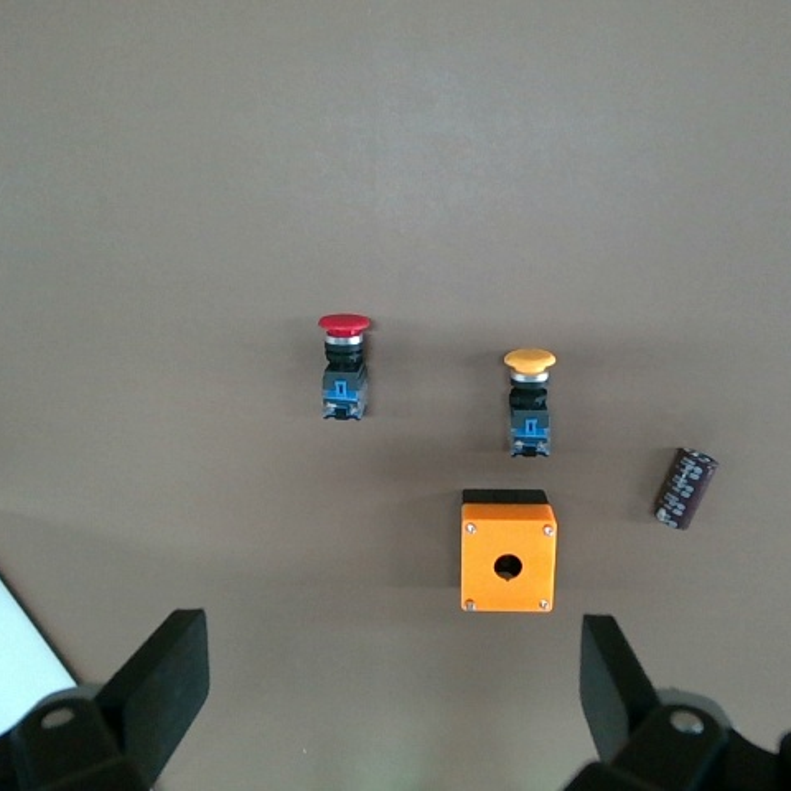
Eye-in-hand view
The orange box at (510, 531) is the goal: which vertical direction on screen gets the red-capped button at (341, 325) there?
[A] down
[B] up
A
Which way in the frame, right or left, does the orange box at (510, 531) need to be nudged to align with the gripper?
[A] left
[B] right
A
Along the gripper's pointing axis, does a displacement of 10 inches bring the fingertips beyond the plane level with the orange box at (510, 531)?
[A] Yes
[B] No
B
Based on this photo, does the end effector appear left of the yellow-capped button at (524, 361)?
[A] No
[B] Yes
B
